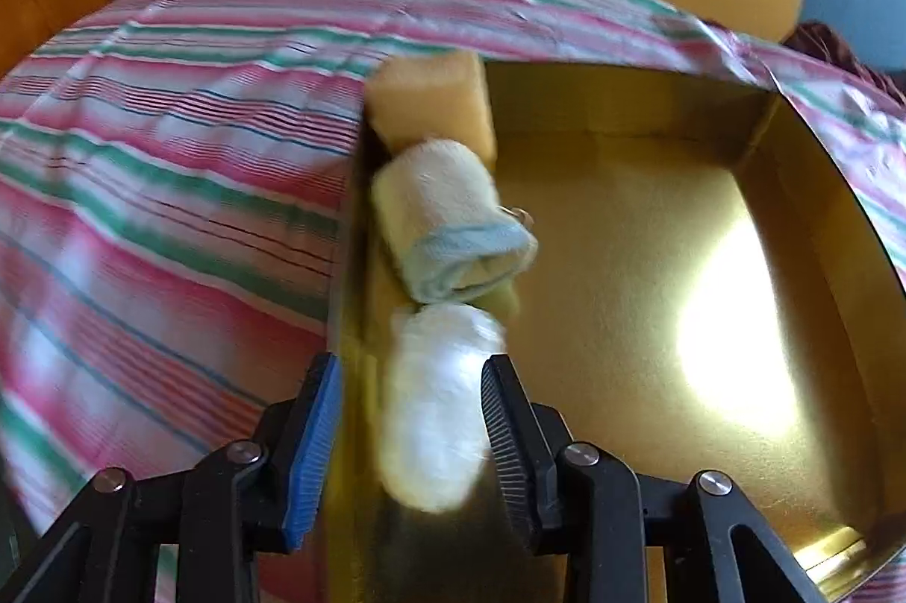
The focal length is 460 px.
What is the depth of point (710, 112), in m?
0.245
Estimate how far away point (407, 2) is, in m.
0.386
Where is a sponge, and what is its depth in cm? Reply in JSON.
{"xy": [431, 96], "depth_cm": 20.7}
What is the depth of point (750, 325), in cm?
18.6
